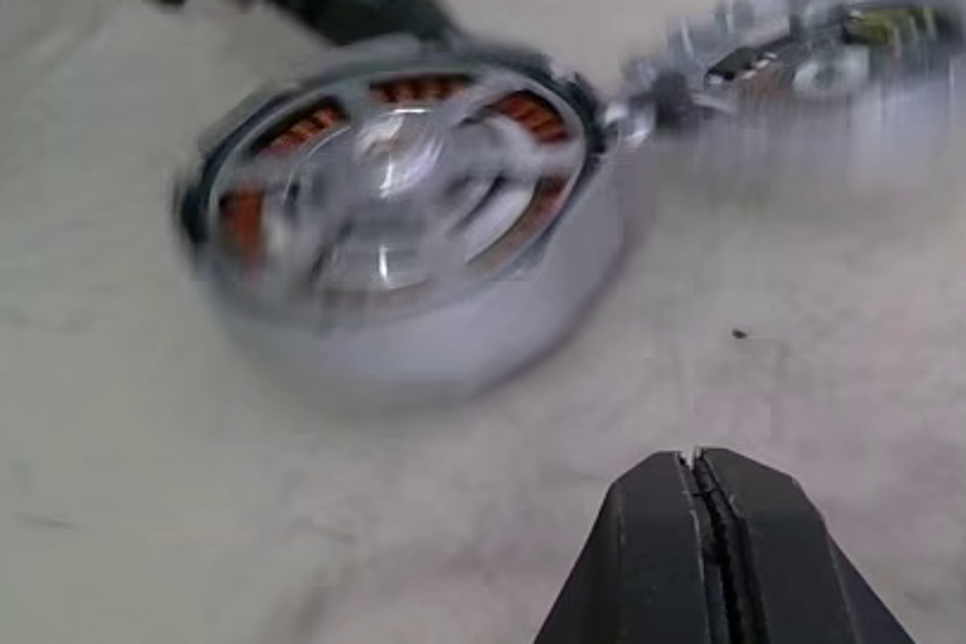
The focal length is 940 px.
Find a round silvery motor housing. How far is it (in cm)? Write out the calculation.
Location: (404, 223)
Opposite edges: (225, 316), (599, 124)
Size in the image = √((599 − 225)² + (316 − 124)²) = 420 px
Real size ≈ 8.1 cm
Distance = focal length × real size / size in the image = 940 × 8.1 / 420 = 18.1 cm
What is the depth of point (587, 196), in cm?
17.9
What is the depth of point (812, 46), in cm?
18.2
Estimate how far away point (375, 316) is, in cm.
16.9
